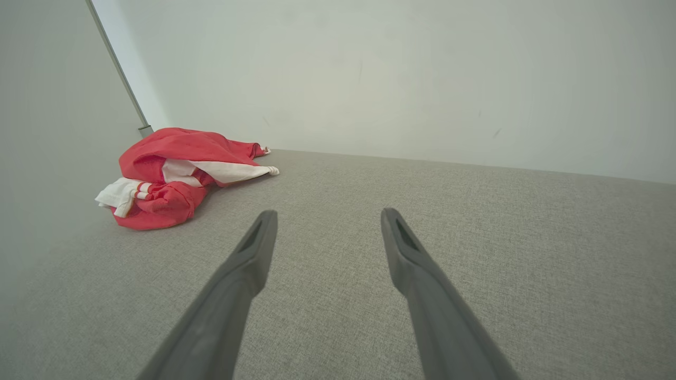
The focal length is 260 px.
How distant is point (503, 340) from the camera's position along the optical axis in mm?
155

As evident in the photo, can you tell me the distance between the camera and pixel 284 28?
59.8 centimetres

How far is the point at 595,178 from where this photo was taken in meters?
0.29

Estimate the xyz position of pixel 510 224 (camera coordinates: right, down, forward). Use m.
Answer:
(0.157, 0.013, 0.239)

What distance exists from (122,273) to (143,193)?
0.337 ft

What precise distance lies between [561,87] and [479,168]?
23.7 centimetres

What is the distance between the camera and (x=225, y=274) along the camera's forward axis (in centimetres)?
7.7

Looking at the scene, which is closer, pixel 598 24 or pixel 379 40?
pixel 598 24

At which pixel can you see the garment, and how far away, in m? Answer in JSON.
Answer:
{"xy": [175, 174], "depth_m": 0.356}

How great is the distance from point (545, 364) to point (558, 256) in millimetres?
95

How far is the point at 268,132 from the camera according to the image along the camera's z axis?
788 millimetres

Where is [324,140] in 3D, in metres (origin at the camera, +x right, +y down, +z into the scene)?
(-0.046, -0.193, 0.704)

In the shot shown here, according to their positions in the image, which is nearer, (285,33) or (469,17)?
(469,17)

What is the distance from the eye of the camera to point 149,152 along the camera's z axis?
332 millimetres

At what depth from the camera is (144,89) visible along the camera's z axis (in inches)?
39.17

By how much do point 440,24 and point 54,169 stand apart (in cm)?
118.2

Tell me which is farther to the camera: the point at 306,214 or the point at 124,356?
the point at 306,214

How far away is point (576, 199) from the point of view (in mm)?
260
